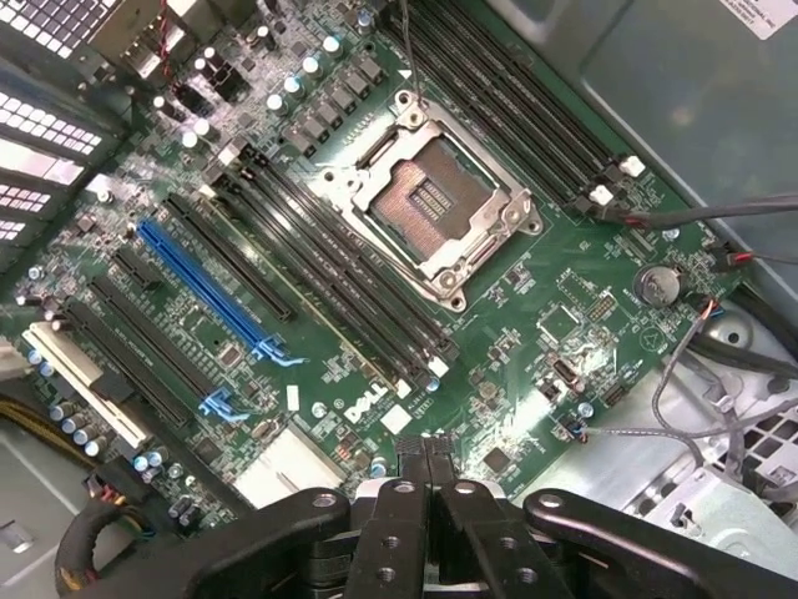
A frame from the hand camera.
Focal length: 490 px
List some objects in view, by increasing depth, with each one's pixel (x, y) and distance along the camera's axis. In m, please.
black memory slot: [584, 139], 0.247 m
cylindrical capacitor: [264, 35], 0.248 m
cylindrical capacitor: [660, 286], 0.249 m
cylindrical capacitor: [332, 45], 0.250 m
cylindrical capacitor: [311, 66], 0.251 m
blue expansion slot: [262, 345], 0.252 m
cylindrical capacitor: [293, 86], 0.252 m
cylindrical capacitor: [276, 104], 0.253 m
black expansion slot: [230, 256], 0.255 m
green motherboard: [173, 250], 0.257 m
black expansion slot: [130, 262], 0.259 m
black expansion slot: [76, 312], 0.261 m
black memory slot: [101, 286], 0.262 m
black memory slot: [301, 266], 0.262 m
cylindrical capacitor: [61, 411], 0.267 m
cylindrical capacitor: [96, 446], 0.267 m
cylindrical capacitor: [71, 424], 0.267 m
cylindrical capacitor: [84, 434], 0.268 m
cylindrical capacitor: [181, 506], 0.268 m

